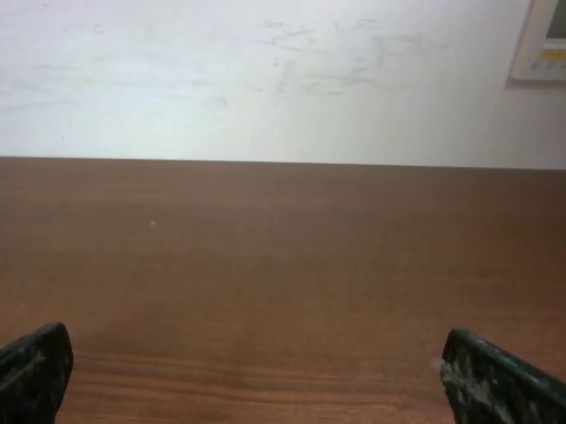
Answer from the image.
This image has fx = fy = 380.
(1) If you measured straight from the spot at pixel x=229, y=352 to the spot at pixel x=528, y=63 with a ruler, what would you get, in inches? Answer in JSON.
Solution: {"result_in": 21.9}
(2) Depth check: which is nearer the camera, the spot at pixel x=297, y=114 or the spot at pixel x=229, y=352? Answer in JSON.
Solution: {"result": "spot at pixel x=229, y=352"}
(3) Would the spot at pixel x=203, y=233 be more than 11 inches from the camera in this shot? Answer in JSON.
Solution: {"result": true}
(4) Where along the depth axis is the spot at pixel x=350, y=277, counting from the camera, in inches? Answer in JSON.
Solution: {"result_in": 15.2}
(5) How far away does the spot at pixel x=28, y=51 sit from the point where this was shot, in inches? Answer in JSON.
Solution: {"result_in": 21.1}
